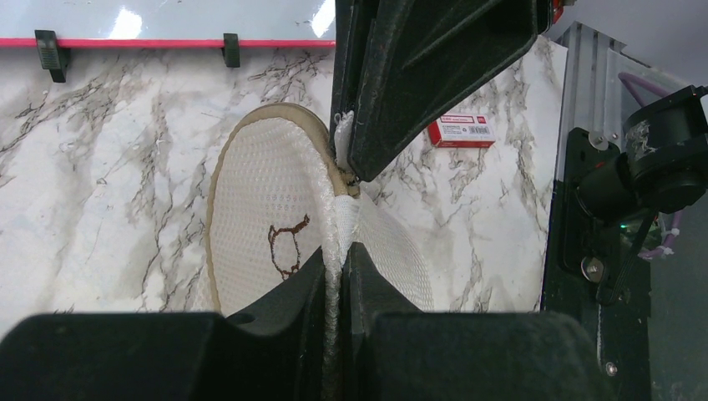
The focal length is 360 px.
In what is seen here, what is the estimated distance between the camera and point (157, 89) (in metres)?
0.346

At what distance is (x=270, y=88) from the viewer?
1.243ft

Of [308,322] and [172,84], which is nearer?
[308,322]

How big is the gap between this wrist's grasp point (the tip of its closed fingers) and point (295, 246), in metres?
0.019

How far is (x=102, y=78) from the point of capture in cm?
33.7

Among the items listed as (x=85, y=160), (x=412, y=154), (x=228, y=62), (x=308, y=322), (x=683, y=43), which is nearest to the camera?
(x=308, y=322)

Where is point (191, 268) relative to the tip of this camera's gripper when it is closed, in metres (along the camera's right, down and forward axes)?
(-0.127, 0.033, 0.144)

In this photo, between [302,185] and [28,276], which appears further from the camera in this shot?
[28,276]

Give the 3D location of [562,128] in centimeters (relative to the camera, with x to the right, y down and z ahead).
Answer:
(26.7, -10.0, 46.8)

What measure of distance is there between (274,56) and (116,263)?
25.8 centimetres

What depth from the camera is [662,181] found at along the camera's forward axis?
0.311 metres

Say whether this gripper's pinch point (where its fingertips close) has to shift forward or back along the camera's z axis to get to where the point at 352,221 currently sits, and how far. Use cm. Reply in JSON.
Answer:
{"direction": "back", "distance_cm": 2.5}

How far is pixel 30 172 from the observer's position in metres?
0.291

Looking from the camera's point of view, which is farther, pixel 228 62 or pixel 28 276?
pixel 228 62

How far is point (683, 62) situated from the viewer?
55.5 cm

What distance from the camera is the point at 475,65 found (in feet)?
0.420

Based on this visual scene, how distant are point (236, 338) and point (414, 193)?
346mm

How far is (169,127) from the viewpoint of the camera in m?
0.335

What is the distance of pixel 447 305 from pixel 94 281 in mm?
293

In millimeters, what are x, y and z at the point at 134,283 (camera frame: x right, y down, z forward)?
(-173, 61, 279)

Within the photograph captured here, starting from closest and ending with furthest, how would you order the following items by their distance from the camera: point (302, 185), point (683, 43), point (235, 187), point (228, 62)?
point (302, 185), point (235, 187), point (228, 62), point (683, 43)

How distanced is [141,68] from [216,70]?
6.9cm

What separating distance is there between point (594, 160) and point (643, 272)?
0.142 m

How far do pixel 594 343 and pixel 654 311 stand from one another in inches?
3.64

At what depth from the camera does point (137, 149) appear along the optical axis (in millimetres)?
319

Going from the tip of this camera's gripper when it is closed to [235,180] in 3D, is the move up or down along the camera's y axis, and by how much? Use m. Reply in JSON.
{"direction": "up", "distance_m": 0.032}

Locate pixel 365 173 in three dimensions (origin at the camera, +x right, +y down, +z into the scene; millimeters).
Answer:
(3, -11, 120)
